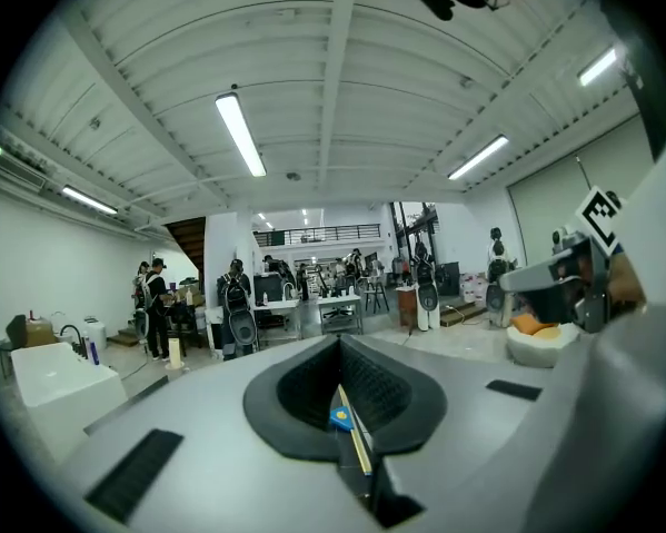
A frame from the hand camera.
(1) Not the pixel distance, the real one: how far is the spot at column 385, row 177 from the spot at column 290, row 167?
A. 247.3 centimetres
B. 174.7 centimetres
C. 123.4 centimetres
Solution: B
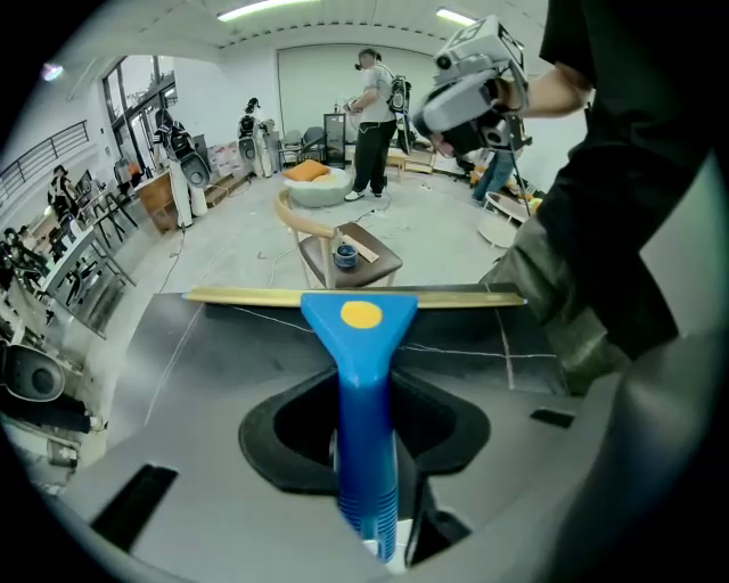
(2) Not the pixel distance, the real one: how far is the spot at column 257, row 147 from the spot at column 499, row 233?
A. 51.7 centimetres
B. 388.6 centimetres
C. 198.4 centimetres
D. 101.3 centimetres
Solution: B
